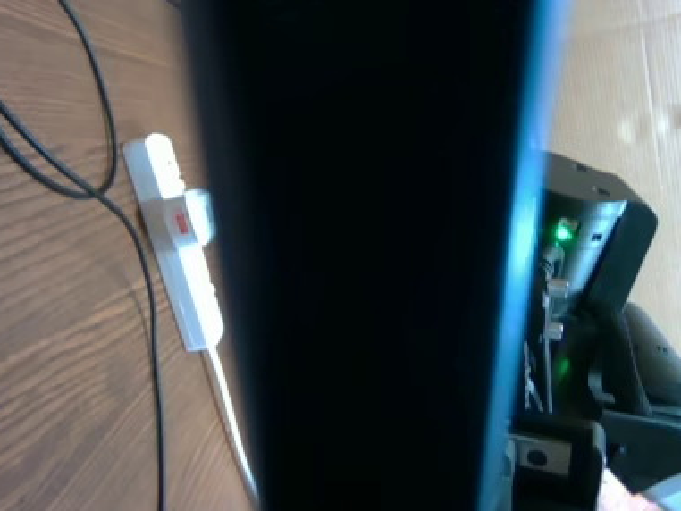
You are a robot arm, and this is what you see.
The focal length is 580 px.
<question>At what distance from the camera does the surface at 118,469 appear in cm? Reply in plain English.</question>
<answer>42.2 cm, roughly.</answer>
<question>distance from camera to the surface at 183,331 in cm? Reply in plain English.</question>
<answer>56.3 cm or so.</answer>
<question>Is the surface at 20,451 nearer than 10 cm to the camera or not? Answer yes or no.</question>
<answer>no</answer>
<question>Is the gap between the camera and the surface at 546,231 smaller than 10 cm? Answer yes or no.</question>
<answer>no</answer>
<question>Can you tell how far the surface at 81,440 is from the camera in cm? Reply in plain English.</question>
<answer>Close to 38.8 cm.</answer>
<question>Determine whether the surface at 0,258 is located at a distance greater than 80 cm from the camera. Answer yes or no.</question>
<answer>no</answer>
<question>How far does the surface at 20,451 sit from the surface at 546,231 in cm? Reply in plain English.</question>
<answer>roughly 30.6 cm</answer>
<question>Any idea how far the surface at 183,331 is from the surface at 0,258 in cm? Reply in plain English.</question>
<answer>22.7 cm</answer>
